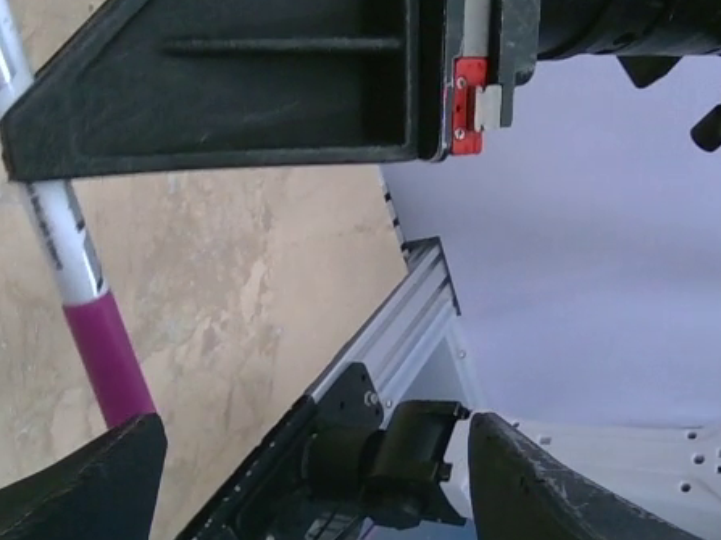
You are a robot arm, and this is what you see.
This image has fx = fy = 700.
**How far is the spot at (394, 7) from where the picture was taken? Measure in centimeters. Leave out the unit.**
14.5

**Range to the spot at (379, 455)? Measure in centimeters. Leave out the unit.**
49.9

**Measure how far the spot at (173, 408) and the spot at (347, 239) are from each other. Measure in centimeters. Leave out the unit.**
24.9

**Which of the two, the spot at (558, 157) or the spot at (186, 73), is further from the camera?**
spot at (558, 157)

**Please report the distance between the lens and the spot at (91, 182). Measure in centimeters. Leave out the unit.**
42.5

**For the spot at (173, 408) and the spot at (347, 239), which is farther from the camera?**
spot at (347, 239)

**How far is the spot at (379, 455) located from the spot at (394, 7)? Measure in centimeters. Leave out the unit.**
40.1

